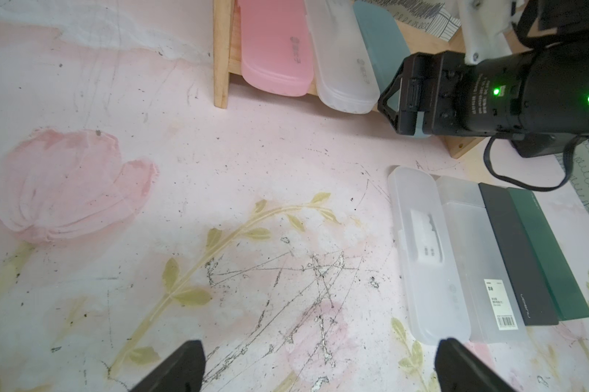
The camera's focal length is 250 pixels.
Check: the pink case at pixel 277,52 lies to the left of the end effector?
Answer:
Yes
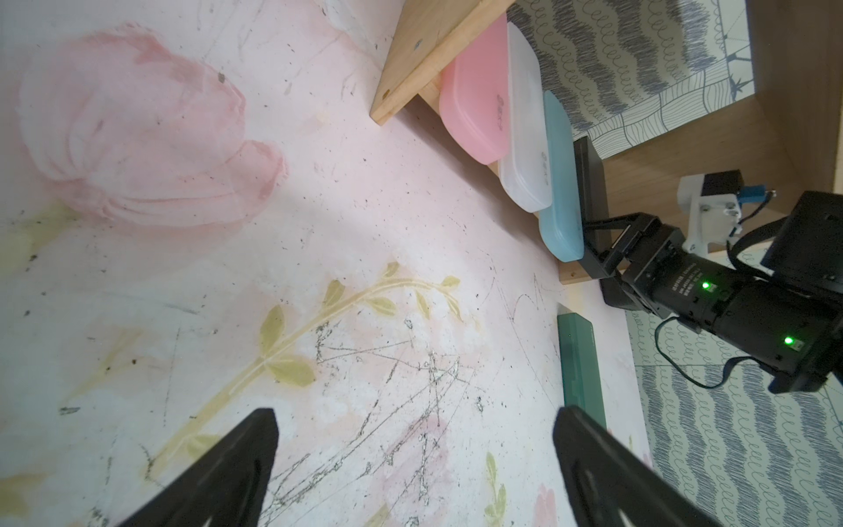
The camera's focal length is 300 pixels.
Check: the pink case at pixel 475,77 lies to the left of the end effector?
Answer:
No
